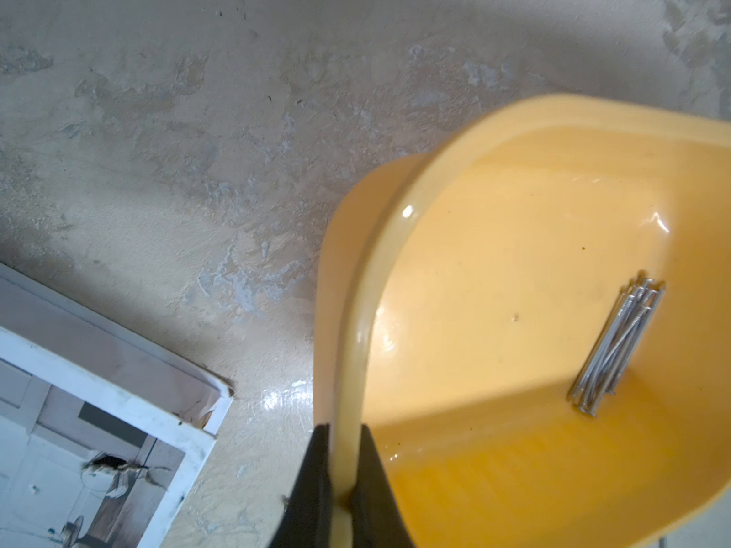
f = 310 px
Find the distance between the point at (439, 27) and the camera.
0.173 m
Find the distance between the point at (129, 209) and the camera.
0.168 m
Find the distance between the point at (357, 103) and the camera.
0.175 m
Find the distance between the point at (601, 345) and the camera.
0.218 m
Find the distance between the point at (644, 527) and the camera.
0.157 m
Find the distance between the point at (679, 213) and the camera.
0.200 m
